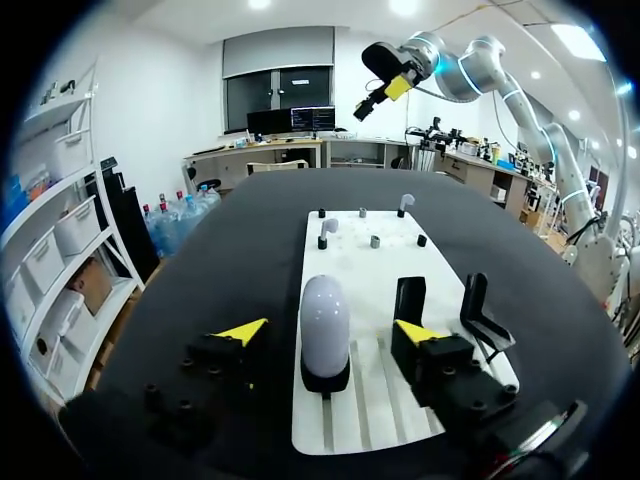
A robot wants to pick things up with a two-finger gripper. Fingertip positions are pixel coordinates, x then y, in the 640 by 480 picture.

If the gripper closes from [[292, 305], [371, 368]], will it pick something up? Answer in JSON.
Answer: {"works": true}

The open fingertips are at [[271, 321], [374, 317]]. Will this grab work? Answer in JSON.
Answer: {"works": true}

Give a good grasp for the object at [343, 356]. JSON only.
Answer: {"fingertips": [[283, 341], [365, 342]]}

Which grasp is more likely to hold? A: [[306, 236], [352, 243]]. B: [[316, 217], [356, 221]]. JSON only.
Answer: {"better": "A", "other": "misses"}

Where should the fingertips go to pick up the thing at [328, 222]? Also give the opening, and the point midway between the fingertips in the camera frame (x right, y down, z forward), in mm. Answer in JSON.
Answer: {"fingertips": [[313, 242], [343, 239]], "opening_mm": 34, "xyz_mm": [-1, -4, 235]}

